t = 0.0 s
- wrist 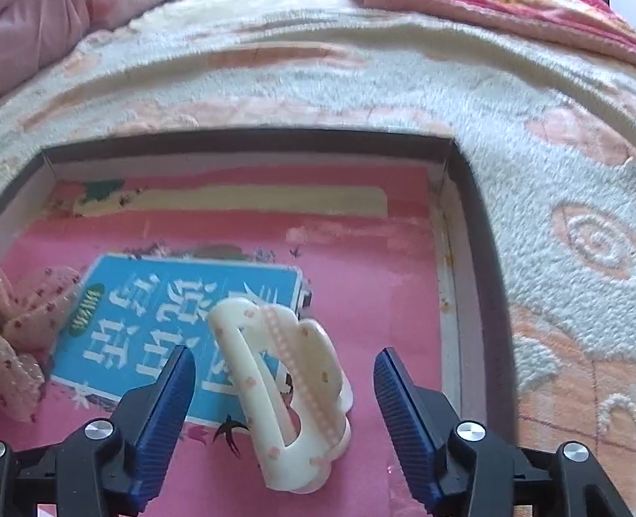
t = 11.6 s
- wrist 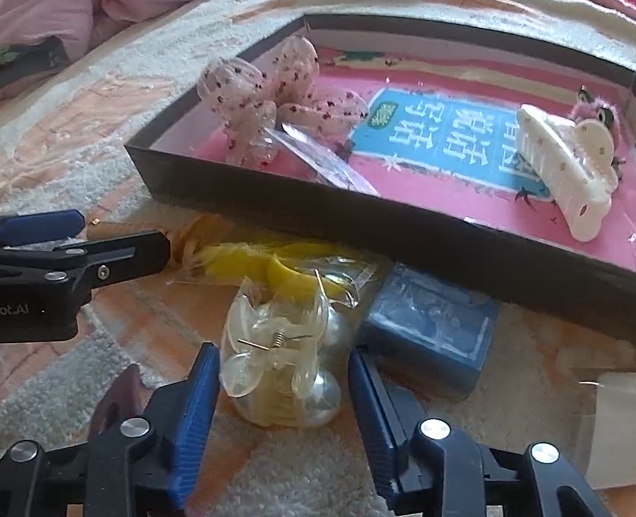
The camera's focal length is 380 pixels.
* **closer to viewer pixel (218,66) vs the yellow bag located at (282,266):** the yellow bag located at (282,266)
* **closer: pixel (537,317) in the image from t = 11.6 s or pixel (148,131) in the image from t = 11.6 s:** pixel (537,317) in the image from t = 11.6 s
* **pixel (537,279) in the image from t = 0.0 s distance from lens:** 18 centimeters
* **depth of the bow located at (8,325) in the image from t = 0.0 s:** 15 centimeters
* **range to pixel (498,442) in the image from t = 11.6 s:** 11 centimeters
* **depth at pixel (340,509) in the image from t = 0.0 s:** 12 centimeters
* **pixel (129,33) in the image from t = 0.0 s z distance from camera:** 62 centimeters
